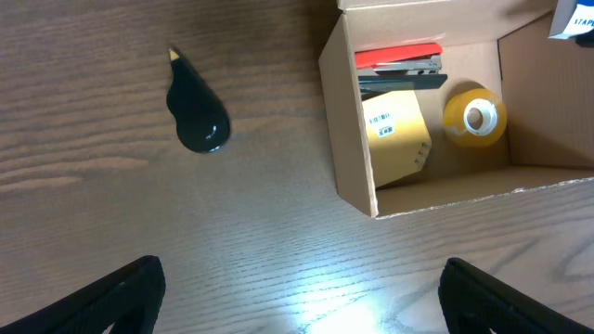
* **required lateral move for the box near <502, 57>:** Right.
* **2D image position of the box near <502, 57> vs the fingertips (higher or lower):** Higher.
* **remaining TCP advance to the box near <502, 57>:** 24.9 cm.
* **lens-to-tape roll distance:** 29.2 cm.
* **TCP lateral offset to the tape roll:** 17.2 cm to the right.
